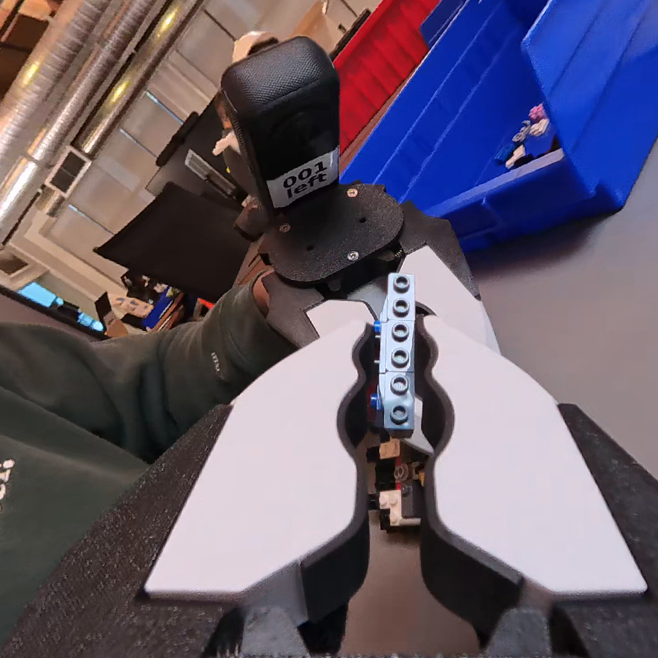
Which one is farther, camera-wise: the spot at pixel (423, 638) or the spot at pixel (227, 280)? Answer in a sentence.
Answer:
For the spot at pixel (423, 638) versus the spot at pixel (227, 280), the deeper object is the spot at pixel (227, 280).
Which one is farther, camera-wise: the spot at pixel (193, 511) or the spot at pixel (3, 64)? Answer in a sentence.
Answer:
For the spot at pixel (193, 511) versus the spot at pixel (3, 64), the deeper object is the spot at pixel (3, 64).
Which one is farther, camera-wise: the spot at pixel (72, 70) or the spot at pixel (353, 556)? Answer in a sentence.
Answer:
For the spot at pixel (72, 70) versus the spot at pixel (353, 556), the deeper object is the spot at pixel (72, 70).
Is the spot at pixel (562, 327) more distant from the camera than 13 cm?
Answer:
yes
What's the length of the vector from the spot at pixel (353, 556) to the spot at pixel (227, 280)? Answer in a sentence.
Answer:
Measured point to point, the spot at pixel (353, 556) and the spot at pixel (227, 280) are 129.3 cm apart.
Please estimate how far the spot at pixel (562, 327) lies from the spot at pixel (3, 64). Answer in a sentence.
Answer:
The spot at pixel (562, 327) and the spot at pixel (3, 64) sit about 625.2 cm from each other.
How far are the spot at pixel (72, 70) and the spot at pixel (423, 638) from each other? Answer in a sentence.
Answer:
The estimated distance from the spot at pixel (423, 638) to the spot at pixel (72, 70) is 637.3 cm.
